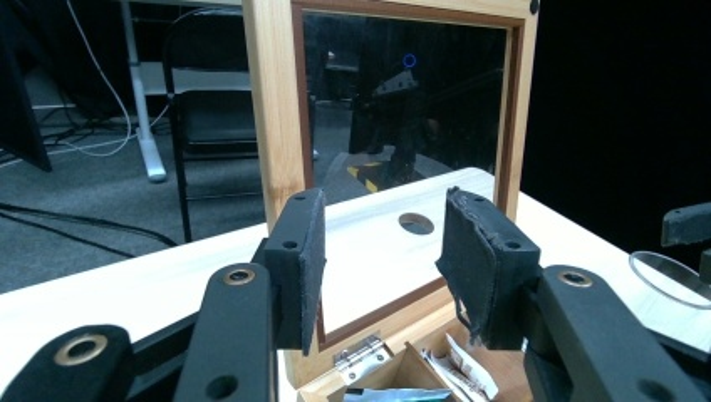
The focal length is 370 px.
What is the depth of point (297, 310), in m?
0.078
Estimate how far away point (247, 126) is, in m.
1.157
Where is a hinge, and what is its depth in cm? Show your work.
Location: (366, 355)
Endpoints: (354, 345), (370, 371)
Apparent span = √((370 - 354)² + (371 - 345)²) = 31 px
Real span ≈ 1.8 cm
Depth = focal length × real span / apparent span = 370 × 1.8 / 31 = 21.5 cm
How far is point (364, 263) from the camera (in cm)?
23.3
